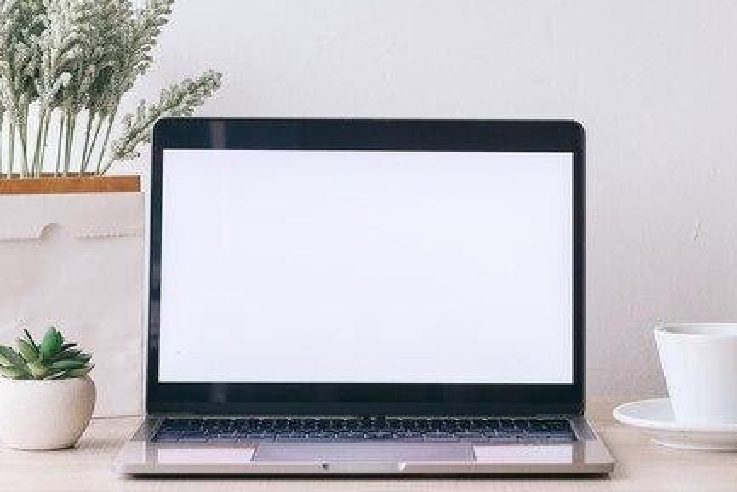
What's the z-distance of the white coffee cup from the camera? 1.29 meters
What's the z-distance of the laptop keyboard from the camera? 1.31 meters
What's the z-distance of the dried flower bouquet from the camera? 1.37 meters
